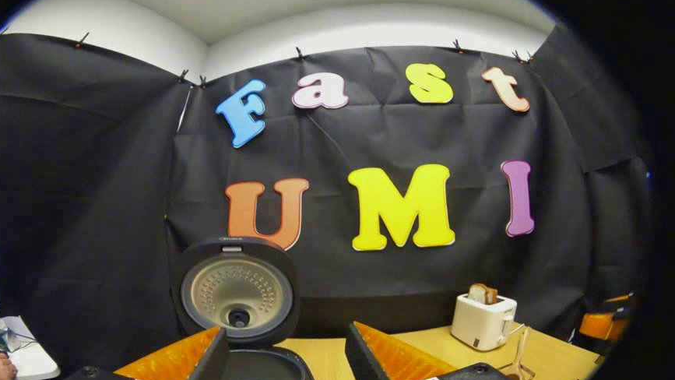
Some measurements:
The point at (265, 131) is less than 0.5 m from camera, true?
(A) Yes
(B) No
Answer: B
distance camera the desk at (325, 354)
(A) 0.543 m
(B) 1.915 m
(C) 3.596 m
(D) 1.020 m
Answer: A
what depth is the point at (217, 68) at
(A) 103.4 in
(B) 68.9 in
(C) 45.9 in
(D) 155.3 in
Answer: C
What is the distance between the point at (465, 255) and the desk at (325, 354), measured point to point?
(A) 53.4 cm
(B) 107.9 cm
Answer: A
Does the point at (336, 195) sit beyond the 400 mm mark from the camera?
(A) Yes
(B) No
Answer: A
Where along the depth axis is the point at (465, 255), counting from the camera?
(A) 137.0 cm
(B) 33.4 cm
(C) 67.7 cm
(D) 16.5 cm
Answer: C
